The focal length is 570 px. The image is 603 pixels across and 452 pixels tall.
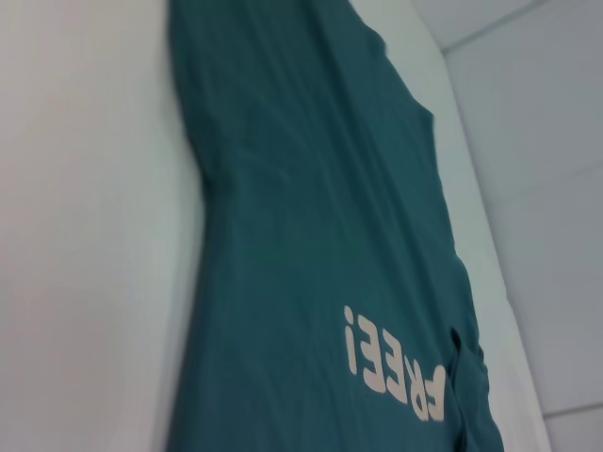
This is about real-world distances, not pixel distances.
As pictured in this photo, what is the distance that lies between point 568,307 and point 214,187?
2.615 feet

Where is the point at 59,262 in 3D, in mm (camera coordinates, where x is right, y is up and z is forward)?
(-89, -12, 218)

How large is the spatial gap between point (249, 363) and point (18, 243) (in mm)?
126

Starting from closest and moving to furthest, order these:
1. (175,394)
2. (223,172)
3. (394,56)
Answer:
1. (175,394)
2. (223,172)
3. (394,56)

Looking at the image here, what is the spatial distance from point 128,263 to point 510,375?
2.240ft

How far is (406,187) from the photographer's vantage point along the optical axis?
61.9cm

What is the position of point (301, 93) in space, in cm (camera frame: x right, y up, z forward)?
(0.5, 11.3, 47.4)

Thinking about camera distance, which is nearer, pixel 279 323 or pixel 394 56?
pixel 279 323

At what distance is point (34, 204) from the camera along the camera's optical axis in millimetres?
217

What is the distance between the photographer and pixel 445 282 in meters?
0.633

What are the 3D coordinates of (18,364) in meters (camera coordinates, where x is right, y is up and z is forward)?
(-0.090, -0.044, 0.190)

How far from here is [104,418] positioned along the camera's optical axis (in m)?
0.211

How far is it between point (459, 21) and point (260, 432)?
1083 millimetres

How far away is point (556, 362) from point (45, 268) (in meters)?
0.883

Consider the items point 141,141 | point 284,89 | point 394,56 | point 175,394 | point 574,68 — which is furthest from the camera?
point 574,68

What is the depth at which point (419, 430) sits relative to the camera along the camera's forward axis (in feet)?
1.481

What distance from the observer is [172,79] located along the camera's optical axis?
324mm

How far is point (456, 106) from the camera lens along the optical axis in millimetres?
1169

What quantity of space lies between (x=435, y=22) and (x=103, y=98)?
1.029 meters

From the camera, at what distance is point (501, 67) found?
114.7cm

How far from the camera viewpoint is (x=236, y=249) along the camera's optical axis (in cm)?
31.0

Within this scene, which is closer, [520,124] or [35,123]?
[35,123]
